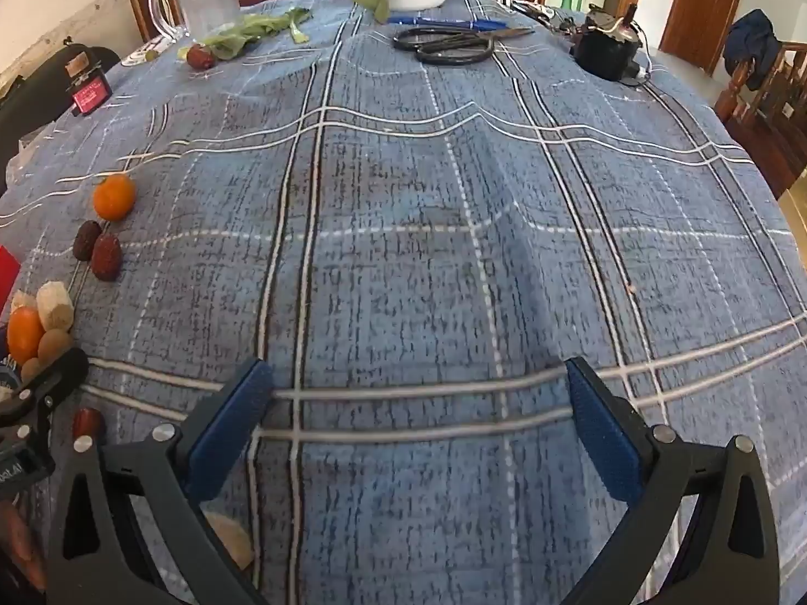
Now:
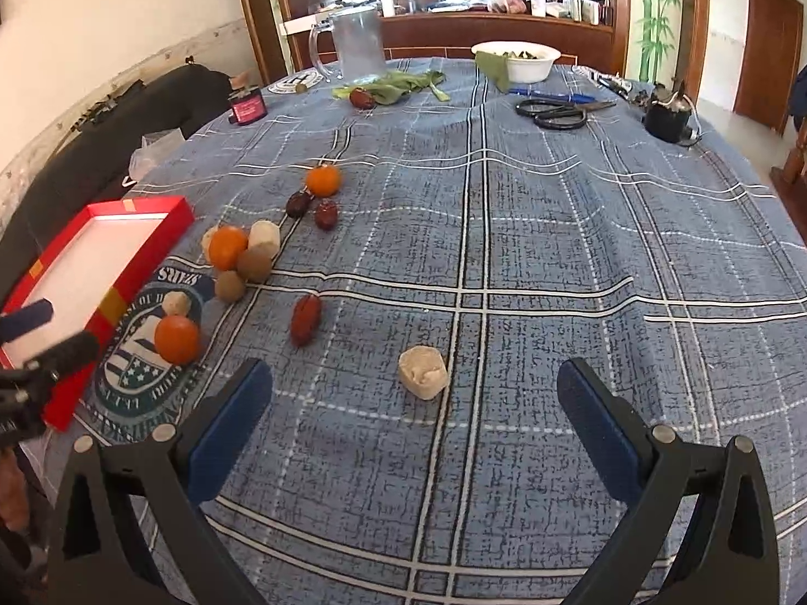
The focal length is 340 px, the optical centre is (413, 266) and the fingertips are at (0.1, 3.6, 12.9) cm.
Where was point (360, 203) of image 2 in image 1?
[150, 227]
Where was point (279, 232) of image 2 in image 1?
[69, 289]
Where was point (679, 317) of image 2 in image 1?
[644, 395]
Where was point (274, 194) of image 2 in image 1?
[78, 222]
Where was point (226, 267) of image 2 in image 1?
[28, 356]
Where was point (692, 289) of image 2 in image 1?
[664, 335]
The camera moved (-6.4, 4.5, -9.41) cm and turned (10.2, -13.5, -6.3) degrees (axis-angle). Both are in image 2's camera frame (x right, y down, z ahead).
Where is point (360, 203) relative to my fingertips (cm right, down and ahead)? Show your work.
Same point in image 1: (150, 227)
Lens distortion: too large to triangulate
Depth ≈ 27.6 cm
Right of the camera = (x - centre x) · depth / focal length = (360 - 413) · 27.6 / 340 = -4.3 cm
Down from the camera = (y - centre y) · depth / focal length = (203 - 266) · 27.6 / 340 = -5.1 cm
From the fingertips = (right, down, depth) - fingertips = (-4.3, -5.1, 27.6) - (0.1, 3.6, 12.9) = (-4.4, -8.7, 14.7) cm
Between the fingers? no
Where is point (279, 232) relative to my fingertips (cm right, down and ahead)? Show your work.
Same point in image 1: (69, 289)
Lens distortion: too large to triangulate
Depth ≈ 24.2 cm
Right of the camera ≈ -10.1 cm
Down from the camera ≈ -2.6 cm
From the fingertips = (right, down, depth) - fingertips = (-10.1, -2.6, 24.2) - (0.1, 3.6, 12.9) = (-10.2, -6.2, 11.3) cm
Between the fingers? no
